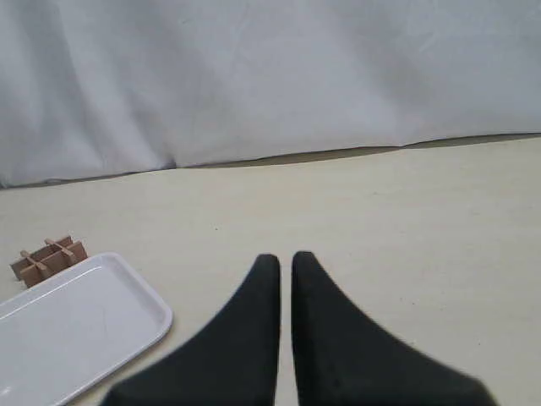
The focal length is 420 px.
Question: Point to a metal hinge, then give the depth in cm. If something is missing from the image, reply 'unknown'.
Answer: unknown

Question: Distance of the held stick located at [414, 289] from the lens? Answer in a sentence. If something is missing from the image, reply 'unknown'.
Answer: unknown

Question: Find the puzzle and give the pixel. If something is missing from the image, reply 'unknown'.
Answer: [50, 258]

Question: Does the tray located at [77, 325] sit beyond the 20 cm mark from the camera? If something is missing from the image, reply 'unknown'.
Answer: Yes.

